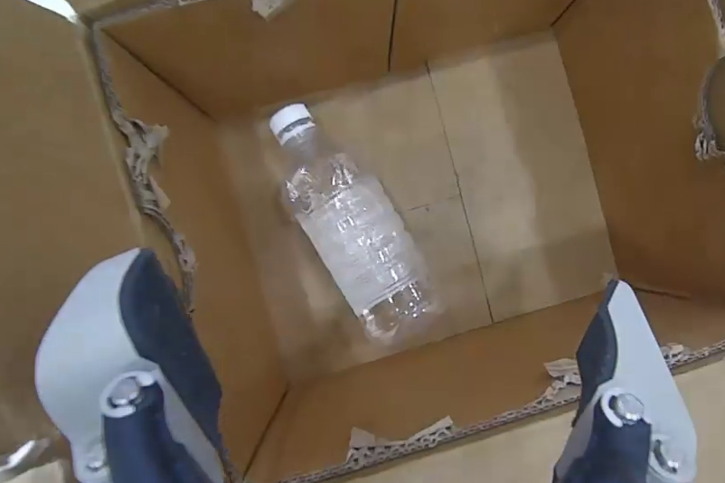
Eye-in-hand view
Operator: Any idea how wide the bottle at x=364, y=244 is? A rough figure will do.
Robot: To grasp the bottle at x=364, y=244, the gripper must open about 6 cm.
Operator: How long is the bottle at x=364, y=244 please? A rough figure will do.
Robot: Judging from the image, the bottle at x=364, y=244 is about 18 cm long.
Operator: Distance from the cardboard box at x=589, y=65 to the bottle at x=364, y=244? A rough figure will do.
Robot: The 3D distance between the bottle at x=364, y=244 and the cardboard box at x=589, y=65 comes to 22 cm.
